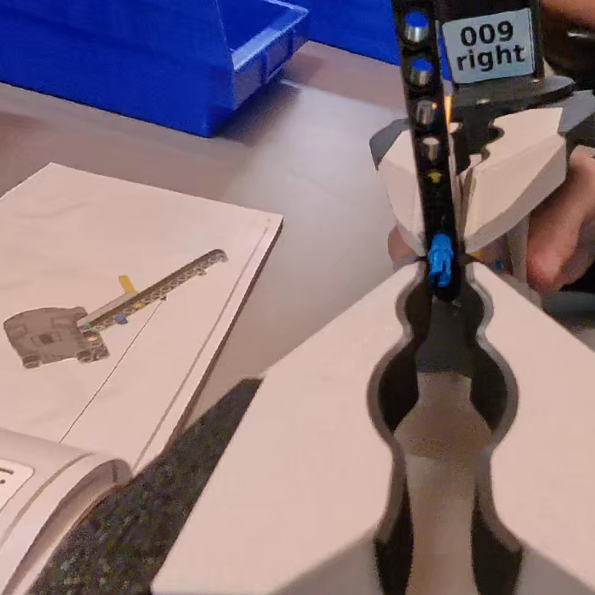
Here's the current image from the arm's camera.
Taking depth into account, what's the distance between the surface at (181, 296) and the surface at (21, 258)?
2.8 in

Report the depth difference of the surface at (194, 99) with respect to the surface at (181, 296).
4.8 in

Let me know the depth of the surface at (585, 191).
8.9 in

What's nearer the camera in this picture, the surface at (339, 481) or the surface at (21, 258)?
the surface at (339, 481)

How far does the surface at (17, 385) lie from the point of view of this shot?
9.3 in

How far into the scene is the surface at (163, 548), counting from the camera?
2.9 in

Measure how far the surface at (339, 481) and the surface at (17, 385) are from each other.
7.4 in

